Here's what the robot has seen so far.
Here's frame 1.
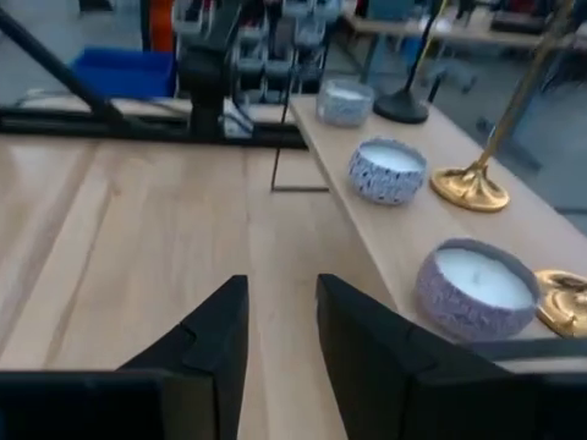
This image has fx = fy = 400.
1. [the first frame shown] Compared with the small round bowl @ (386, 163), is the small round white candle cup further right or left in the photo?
Right.
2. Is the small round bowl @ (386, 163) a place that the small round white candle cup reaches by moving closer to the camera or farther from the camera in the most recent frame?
Farther.
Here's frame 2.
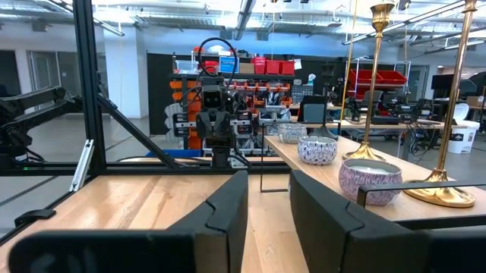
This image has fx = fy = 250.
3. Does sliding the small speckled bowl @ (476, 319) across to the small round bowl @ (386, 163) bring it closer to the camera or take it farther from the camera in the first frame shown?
Farther.
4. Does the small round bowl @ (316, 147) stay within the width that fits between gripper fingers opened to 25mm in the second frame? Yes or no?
No.
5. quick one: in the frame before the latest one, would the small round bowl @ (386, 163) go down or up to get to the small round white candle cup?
Down.
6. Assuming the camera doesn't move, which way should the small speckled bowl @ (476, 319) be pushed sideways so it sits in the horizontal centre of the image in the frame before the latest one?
Left.
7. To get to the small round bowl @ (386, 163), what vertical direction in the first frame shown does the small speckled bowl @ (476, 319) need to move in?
Up.
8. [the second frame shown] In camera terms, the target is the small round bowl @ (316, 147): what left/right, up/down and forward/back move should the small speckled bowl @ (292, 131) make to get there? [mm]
8mm to the right; 28mm down; 142mm back.
